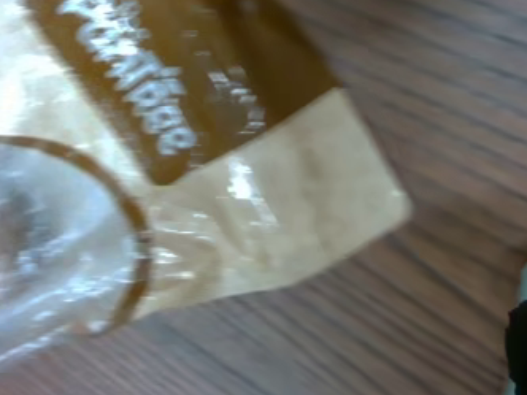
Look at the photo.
gripper tip distance to the snack bag at (92, 159) (inches): 3
